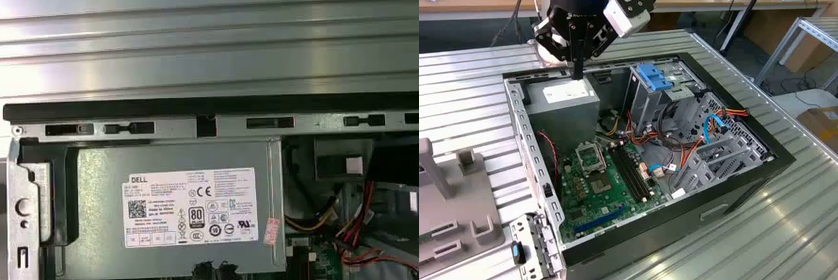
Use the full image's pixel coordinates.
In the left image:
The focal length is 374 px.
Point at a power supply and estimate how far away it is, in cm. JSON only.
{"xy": [171, 201], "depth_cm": 21.6}
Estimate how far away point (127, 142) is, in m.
0.213
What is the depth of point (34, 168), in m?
0.202
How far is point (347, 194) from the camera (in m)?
0.363
